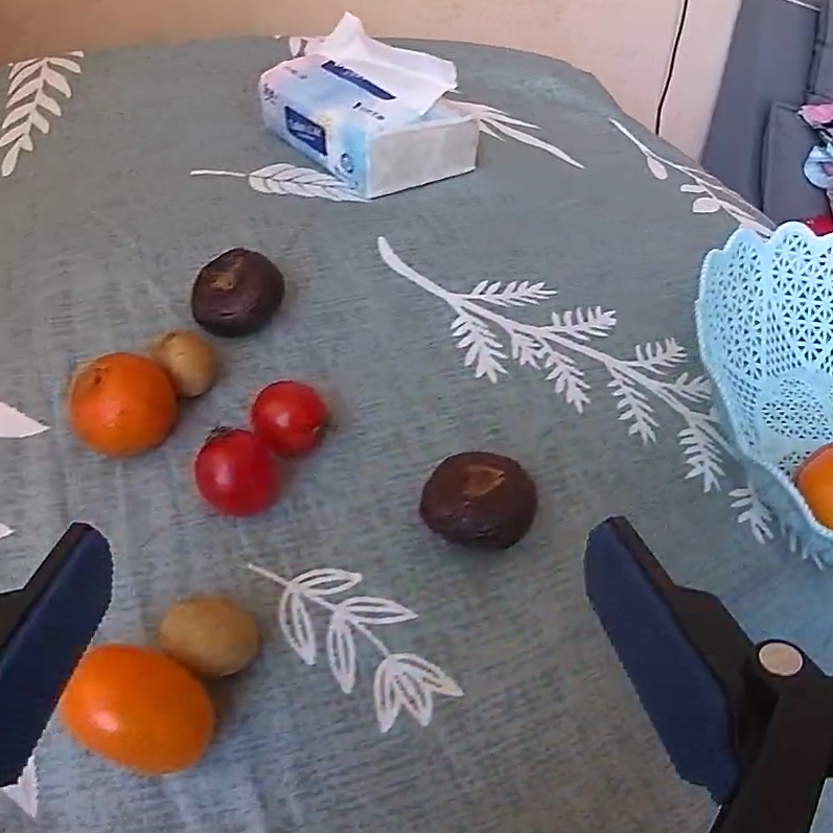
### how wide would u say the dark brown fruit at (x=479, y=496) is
1.5 inches

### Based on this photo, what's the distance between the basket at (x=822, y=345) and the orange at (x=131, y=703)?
14.3 inches

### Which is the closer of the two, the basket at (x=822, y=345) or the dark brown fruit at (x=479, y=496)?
The dark brown fruit

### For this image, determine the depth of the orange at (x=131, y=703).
5.3 inches

